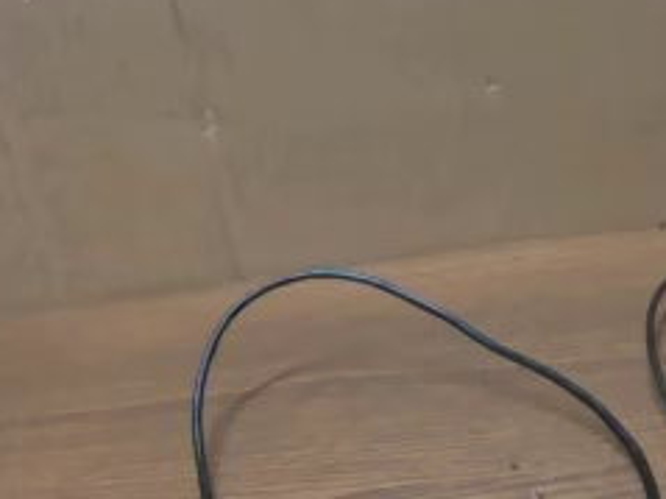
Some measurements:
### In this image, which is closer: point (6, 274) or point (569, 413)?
Of point (6, 274) and point (569, 413), nearest the camera position is point (569, 413).

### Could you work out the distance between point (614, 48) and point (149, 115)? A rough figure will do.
In the real scene, point (614, 48) and point (149, 115) are separated by 311mm, point to point.

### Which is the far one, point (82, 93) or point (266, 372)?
Between point (266, 372) and point (82, 93), the one that lies farther from the camera is point (82, 93).

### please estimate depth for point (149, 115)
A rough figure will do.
Point (149, 115) appears at a camera distance of 628mm.

